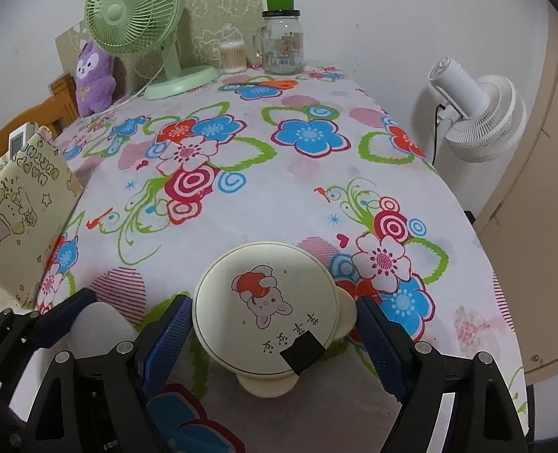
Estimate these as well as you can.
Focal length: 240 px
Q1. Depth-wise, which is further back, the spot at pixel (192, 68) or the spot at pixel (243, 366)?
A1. spot at pixel (192, 68)

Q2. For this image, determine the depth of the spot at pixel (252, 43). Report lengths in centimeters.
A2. 46

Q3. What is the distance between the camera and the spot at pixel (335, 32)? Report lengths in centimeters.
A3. 44

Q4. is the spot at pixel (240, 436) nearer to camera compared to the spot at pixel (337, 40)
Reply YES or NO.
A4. YES

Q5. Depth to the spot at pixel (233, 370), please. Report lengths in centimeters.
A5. 9

